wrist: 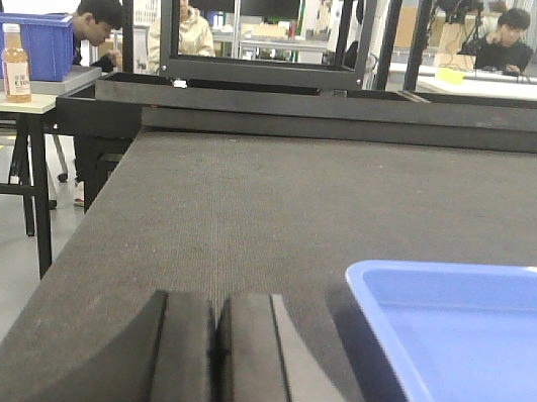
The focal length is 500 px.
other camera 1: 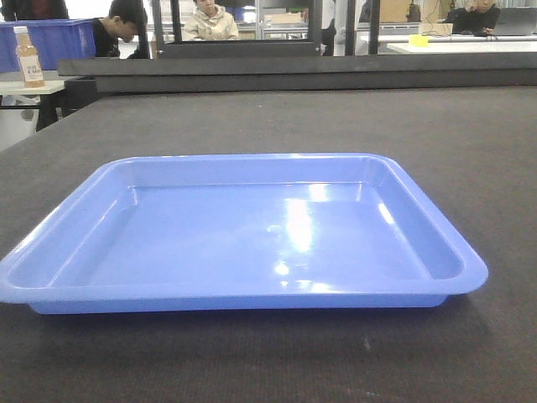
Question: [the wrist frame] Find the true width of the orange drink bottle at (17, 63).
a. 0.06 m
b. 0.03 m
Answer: a.

